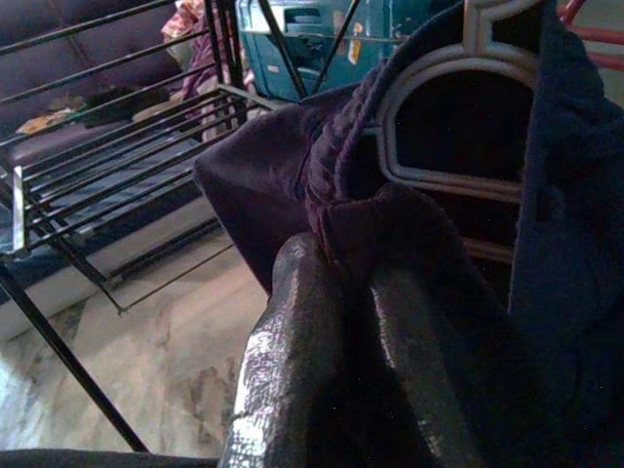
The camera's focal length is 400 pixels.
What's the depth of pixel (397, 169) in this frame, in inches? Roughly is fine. 6in
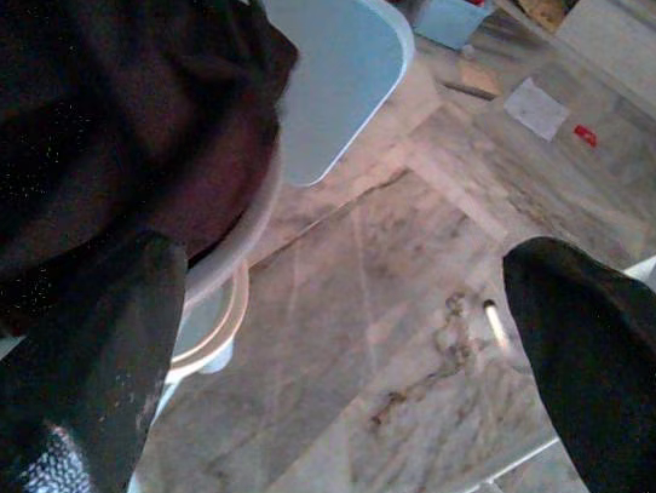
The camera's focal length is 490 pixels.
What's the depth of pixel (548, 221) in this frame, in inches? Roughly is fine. 49in
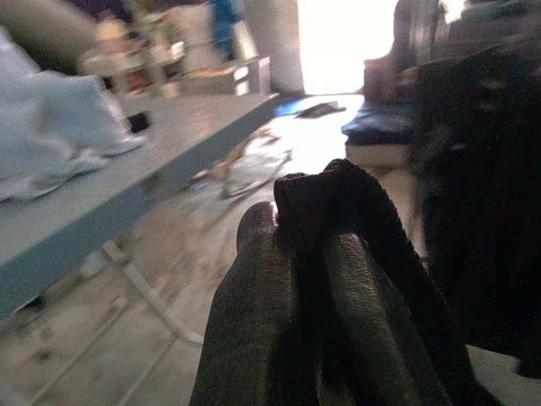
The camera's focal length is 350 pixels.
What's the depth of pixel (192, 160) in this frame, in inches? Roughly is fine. 17in
